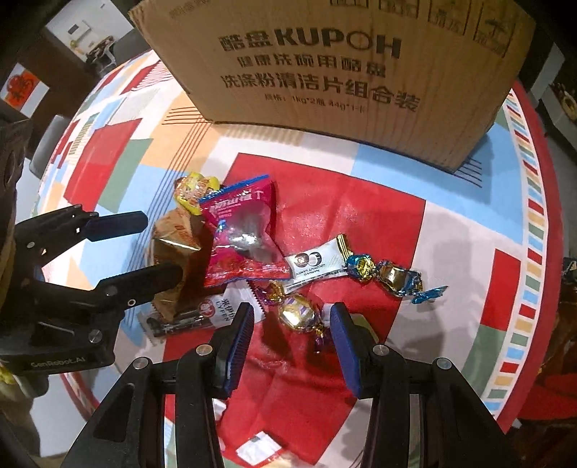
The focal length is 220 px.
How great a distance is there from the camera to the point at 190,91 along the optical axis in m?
0.14

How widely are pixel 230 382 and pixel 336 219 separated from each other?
0.394ft

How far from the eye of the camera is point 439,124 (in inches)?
3.82

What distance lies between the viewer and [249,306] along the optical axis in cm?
11.3

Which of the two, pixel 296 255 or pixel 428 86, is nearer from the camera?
pixel 428 86

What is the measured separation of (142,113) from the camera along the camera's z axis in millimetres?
246

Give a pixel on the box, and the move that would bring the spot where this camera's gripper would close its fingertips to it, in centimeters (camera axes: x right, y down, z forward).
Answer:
(343, 64), offset (2.6, -13.5, -4.2)

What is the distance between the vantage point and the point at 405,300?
13.0 cm

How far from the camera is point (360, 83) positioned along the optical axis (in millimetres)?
96

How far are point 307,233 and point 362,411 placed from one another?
13.6cm

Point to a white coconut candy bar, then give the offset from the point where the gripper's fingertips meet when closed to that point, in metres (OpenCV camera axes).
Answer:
[317, 262], offset (0.015, -0.027, 0.007)

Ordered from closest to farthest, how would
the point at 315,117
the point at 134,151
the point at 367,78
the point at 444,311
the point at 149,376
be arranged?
1. the point at 149,376
2. the point at 367,78
3. the point at 444,311
4. the point at 315,117
5. the point at 134,151

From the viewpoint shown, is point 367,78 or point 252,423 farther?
point 252,423

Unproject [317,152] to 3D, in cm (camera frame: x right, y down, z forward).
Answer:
(2.0, -7.6, 16.4)

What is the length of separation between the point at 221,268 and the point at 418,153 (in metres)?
0.16

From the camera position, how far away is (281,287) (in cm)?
14.0

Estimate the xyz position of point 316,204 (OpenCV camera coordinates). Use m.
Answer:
(0.017, -0.031, 0.156)

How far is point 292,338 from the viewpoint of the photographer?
0.14 m

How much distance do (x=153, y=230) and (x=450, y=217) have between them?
0.700ft

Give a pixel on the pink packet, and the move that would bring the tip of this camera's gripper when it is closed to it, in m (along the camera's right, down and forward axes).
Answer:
(241, 234), offset (-0.032, -0.045, 0.006)

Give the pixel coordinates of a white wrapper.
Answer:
(230, 309)

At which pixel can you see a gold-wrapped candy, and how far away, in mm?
(299,313), 128 mm
